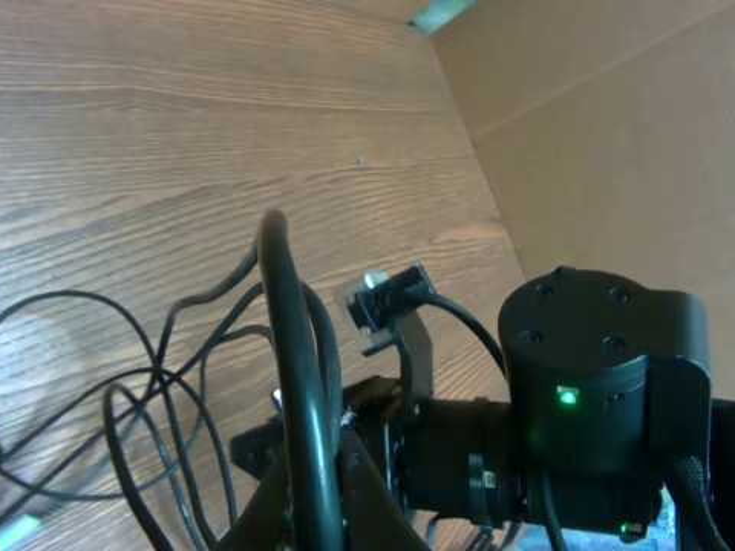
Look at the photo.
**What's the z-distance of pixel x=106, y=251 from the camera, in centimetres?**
38.4 cm

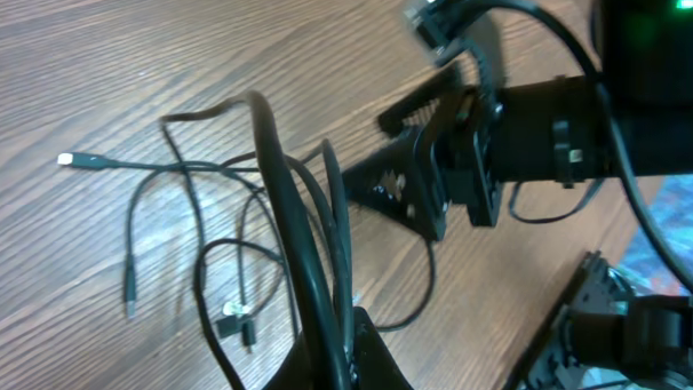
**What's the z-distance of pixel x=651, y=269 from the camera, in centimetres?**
94.2 cm

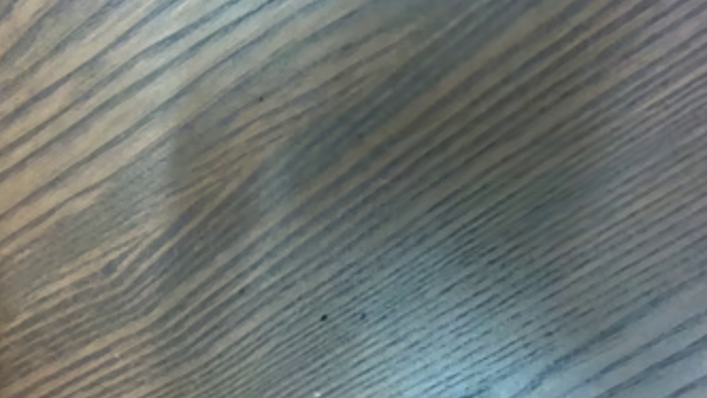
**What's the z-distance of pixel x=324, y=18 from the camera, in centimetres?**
17.9 cm

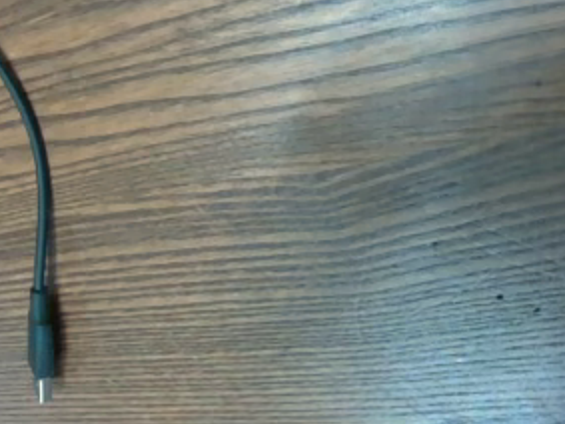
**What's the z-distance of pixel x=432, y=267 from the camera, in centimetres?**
20.5 cm

